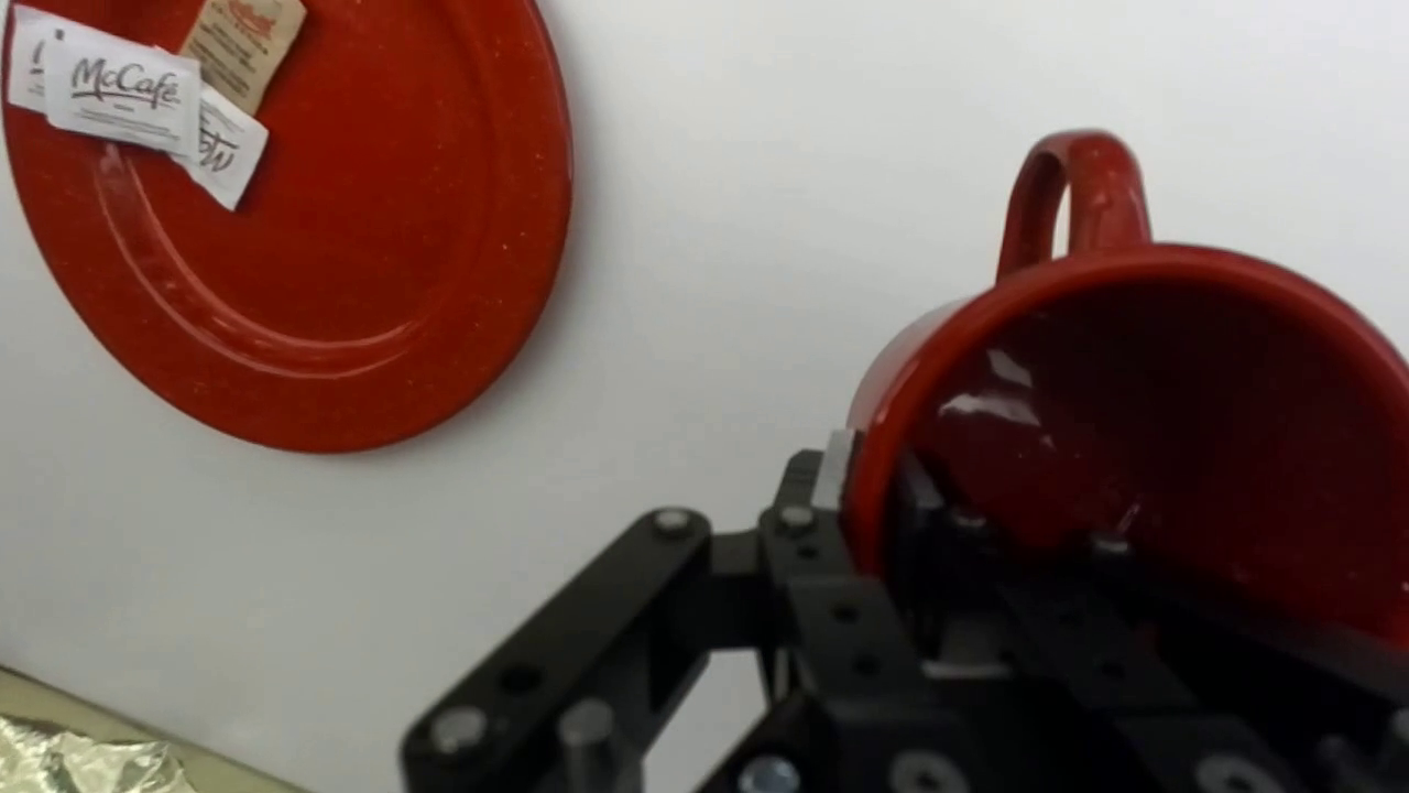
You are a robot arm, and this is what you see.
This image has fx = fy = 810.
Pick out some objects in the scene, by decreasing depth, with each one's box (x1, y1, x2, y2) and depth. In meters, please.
1. white sugar packet: [172, 85, 269, 211], 0.354 m
2. red plate: [4, 0, 571, 452], 0.354 m
3. white sugar packet: [42, 28, 203, 157], 0.350 m

